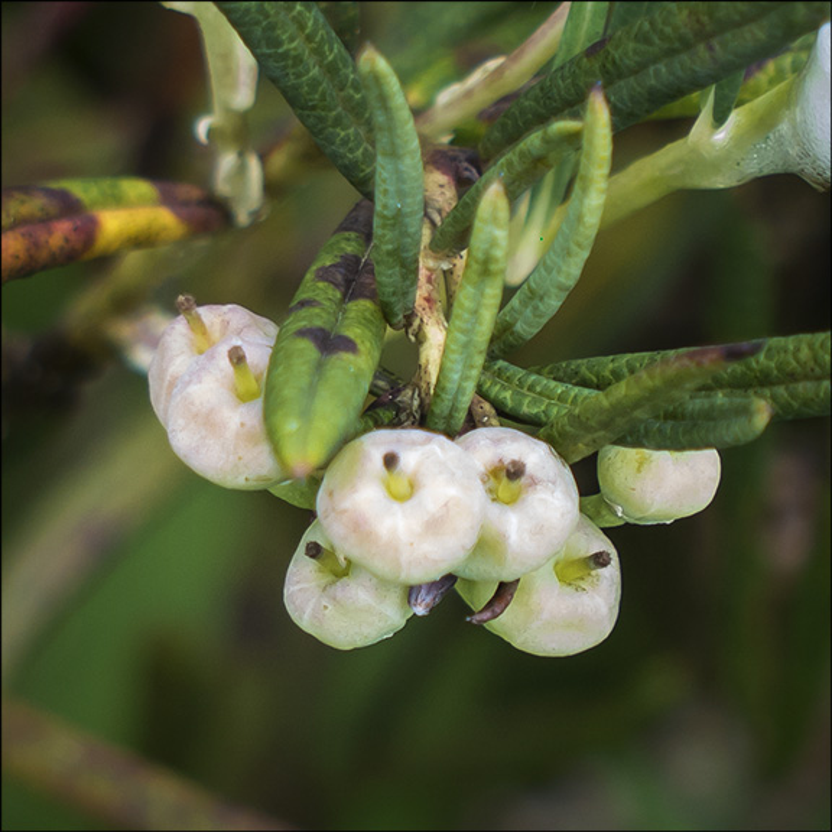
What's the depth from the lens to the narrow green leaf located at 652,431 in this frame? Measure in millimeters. about 55 mm
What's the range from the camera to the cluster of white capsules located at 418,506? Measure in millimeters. about 51 mm
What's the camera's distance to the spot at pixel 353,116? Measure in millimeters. about 63 mm
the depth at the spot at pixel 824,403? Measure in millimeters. about 55 mm
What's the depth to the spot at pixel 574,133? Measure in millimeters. about 54 mm
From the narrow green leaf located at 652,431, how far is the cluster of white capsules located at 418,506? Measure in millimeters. about 10 mm
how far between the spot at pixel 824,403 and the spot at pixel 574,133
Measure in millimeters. about 14 mm
